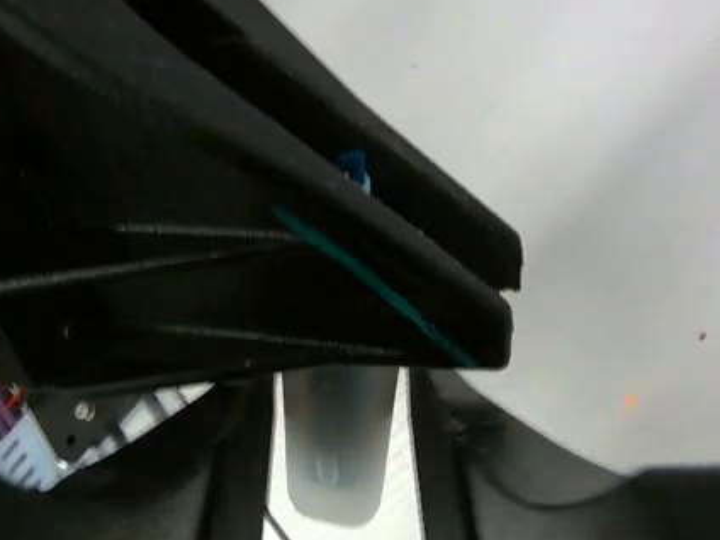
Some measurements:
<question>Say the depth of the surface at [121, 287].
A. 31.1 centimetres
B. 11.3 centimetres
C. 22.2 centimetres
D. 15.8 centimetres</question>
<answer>B</answer>
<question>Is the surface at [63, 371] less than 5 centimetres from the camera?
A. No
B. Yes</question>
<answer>A</answer>
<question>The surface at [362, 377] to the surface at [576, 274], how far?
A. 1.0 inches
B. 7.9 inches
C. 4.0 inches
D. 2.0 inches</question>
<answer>B</answer>
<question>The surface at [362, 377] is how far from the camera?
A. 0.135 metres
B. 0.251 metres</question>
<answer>A</answer>
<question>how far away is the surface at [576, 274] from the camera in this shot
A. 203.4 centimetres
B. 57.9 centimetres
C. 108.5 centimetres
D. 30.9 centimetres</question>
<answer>D</answer>
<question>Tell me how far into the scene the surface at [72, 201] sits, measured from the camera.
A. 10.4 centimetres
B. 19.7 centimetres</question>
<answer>A</answer>
